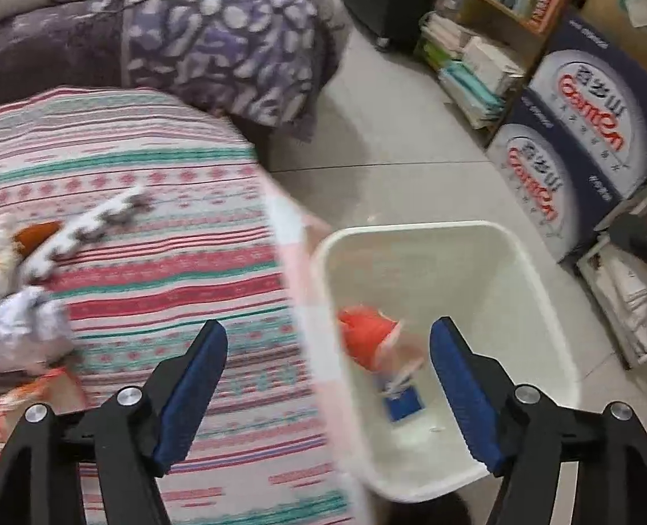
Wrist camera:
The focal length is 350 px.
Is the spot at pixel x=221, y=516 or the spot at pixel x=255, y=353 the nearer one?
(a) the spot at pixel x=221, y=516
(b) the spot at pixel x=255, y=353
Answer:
(a)
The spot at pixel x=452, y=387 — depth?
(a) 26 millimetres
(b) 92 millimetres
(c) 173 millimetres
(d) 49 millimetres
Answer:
(b)
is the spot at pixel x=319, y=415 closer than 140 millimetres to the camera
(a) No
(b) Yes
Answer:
(a)
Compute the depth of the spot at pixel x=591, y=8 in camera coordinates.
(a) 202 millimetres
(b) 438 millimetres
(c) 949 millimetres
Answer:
(b)
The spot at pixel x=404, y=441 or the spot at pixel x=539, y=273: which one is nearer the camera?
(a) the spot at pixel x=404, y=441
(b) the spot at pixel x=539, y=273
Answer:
(a)
